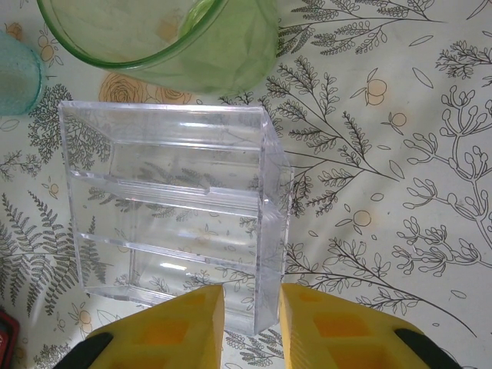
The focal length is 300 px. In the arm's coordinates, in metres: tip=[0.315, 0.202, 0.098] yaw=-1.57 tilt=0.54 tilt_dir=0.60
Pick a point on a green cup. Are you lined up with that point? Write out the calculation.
Green cup: pixel (202, 46)
Where the gripper would land: (297, 245)
Gap right in the picture ≈ -0.015 m
Gap up in the picture ≈ 0.080 m
Picture right, in the arm's axes = (cos(yaw), sin(yaw)) = (cos(-1.57), sin(-1.57)) = (0.001, -1.000)
Picture up, in the arm's axes = (-sin(yaw), cos(yaw)) = (1.000, 0.001)
Move = gap right · picture right + gap up · picture up = -0.015 · (0.001, -1.000) + 0.080 · (1.000, 0.001) = (0.080, 0.015) m
Target = tip + move = (0.315, 0.202) + (0.080, 0.015) = (0.395, 0.217) m
Length of the move = √(0.080² + 0.015²) = 0.081 m
Lined up (within 0.02 m)? 0.081 ≥ 0.02, so no
